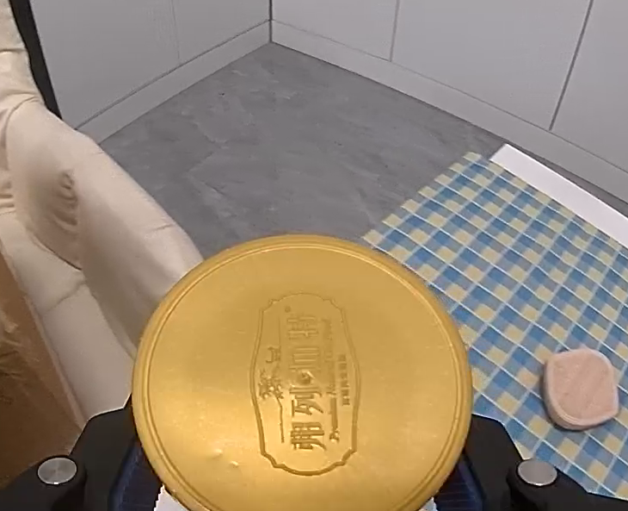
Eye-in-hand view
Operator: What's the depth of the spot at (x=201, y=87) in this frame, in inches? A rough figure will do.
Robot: I'd say 56 in.
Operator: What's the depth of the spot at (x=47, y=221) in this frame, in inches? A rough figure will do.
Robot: I'd say 17 in.
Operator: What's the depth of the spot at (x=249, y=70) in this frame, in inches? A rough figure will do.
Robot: I'd say 58 in.
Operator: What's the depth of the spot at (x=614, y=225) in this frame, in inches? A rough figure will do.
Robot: I'd say 19 in.
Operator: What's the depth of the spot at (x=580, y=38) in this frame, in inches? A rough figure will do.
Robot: I'd say 39 in.
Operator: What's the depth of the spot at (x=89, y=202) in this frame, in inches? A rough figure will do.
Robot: I'd say 15 in.
